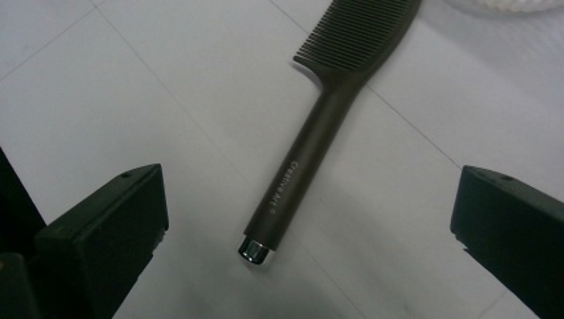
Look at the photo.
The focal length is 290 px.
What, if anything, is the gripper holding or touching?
Nothing

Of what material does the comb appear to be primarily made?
Dark plastic

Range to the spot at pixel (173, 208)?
About 168 millimetres from the camera.

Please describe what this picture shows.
A dark comb with a long handle and a shiny end cap lies on a white surface marked with thin lines, between two dark gripper jaws, with part of a white textured object at the top right.

